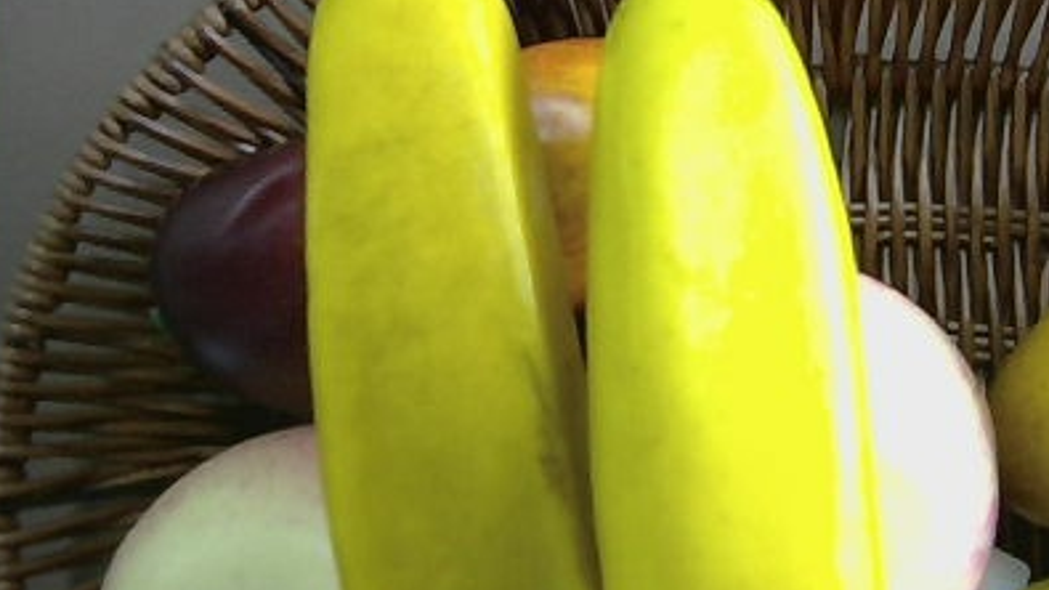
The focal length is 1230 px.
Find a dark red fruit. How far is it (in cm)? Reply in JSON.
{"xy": [232, 240], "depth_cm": 23.1}
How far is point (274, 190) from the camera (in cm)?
23.0
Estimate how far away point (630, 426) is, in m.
0.17
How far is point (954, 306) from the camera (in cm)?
26.2
